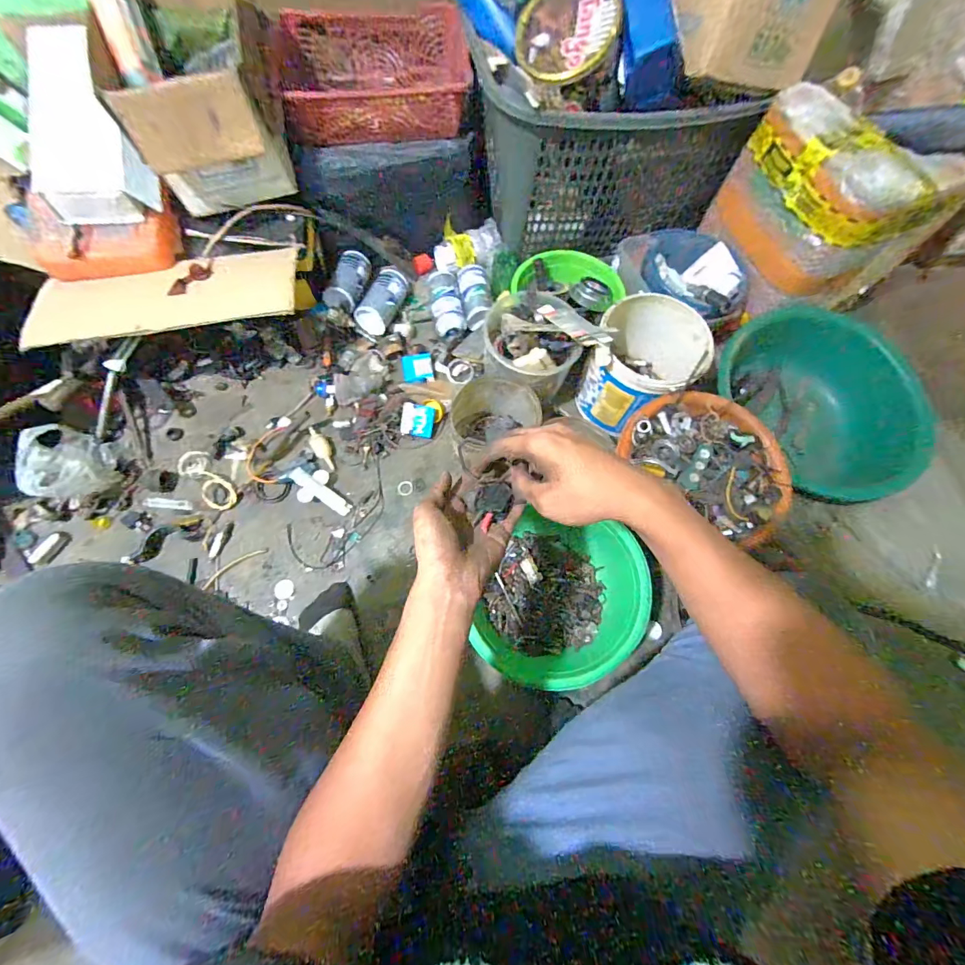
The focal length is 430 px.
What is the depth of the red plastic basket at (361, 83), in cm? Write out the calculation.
Edges: (280, 75), (473, 75)
Actual size ≈ 35.1 cm
Size in pixels = 473 - 280 = 193 px
Distance from the camera = focal length * actual size / size in pixels = 430 * 35.1 / 193 = 78.2 cm
